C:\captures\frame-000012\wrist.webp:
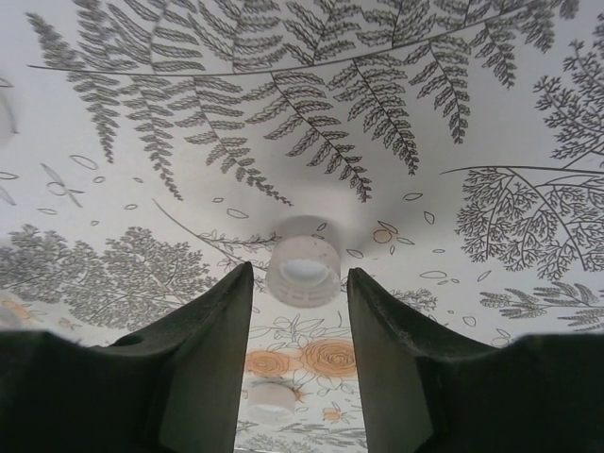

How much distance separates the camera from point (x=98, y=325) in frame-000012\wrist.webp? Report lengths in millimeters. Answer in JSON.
{"answer_mm": 207}

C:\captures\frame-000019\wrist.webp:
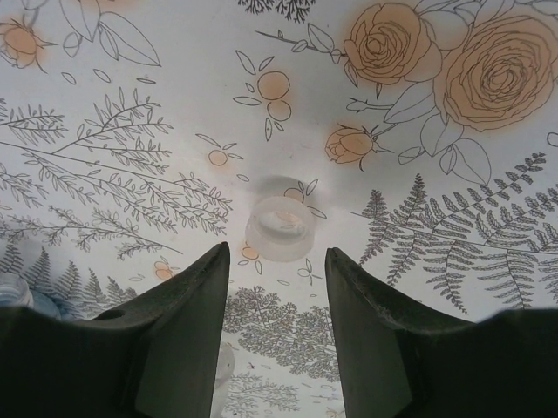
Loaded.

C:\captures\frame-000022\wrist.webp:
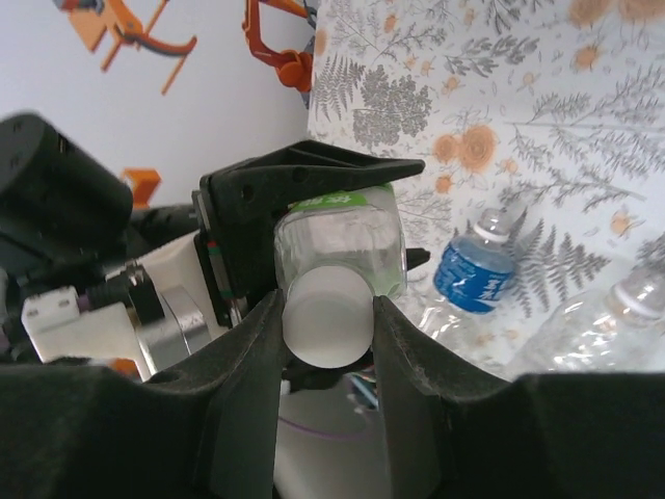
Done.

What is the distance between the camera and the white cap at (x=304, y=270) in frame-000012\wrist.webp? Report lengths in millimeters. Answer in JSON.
{"answer_mm": 155}

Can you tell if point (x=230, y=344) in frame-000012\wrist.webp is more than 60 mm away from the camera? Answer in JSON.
{"answer": true}

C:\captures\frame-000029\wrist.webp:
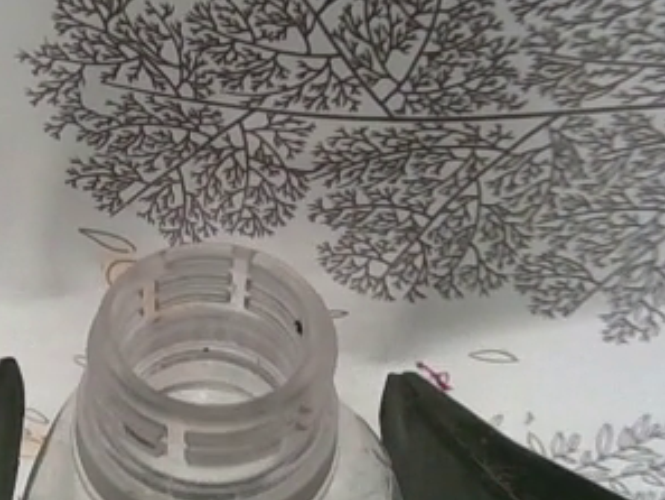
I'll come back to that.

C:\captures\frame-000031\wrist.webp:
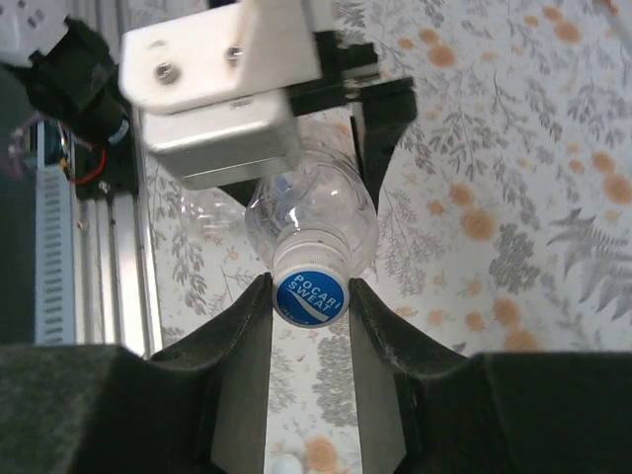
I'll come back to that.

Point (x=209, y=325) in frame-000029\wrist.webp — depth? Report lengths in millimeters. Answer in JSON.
{"answer_mm": 145}

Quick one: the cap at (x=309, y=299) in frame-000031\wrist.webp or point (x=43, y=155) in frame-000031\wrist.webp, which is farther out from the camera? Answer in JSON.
{"answer": "point (x=43, y=155) in frame-000031\\wrist.webp"}

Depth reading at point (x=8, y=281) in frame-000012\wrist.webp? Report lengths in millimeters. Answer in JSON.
{"answer_mm": 189}

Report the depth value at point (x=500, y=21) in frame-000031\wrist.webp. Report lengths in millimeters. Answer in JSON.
{"answer_mm": 584}

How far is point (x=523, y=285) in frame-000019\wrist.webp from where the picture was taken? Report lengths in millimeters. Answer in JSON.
{"answer_mm": 173}

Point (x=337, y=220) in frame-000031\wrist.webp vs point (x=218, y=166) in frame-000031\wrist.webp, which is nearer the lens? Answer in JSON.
{"answer": "point (x=218, y=166) in frame-000031\\wrist.webp"}

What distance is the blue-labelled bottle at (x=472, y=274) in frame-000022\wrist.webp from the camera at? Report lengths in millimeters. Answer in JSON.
{"answer_mm": 359}

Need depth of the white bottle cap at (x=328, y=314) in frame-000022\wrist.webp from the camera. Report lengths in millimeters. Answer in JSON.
{"answer_mm": 133}

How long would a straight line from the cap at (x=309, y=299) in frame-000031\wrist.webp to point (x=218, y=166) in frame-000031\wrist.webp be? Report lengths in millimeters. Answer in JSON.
{"answer_mm": 48}

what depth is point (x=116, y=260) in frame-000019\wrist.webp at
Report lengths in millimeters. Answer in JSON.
{"answer_mm": 209}

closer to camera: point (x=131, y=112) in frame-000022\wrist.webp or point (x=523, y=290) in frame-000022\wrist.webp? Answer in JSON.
{"answer": "point (x=523, y=290) in frame-000022\\wrist.webp"}

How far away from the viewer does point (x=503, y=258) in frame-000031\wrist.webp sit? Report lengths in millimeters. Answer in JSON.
{"answer_mm": 452}

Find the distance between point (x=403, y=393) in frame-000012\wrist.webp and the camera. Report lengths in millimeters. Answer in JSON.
{"answer_mm": 65}

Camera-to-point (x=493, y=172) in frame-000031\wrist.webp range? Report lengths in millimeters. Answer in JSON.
{"answer_mm": 491}

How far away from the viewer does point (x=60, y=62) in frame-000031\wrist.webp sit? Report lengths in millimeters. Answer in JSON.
{"answer_mm": 362}

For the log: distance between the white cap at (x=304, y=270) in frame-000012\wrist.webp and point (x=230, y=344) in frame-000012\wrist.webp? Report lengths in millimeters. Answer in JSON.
{"answer_mm": 57}

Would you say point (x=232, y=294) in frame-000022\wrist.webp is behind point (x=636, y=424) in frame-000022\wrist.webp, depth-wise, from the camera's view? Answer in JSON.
{"answer": true}

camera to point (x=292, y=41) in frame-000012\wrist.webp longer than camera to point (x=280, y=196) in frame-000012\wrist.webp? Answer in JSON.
{"answer": false}

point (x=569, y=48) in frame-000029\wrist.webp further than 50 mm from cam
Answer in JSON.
{"answer": true}

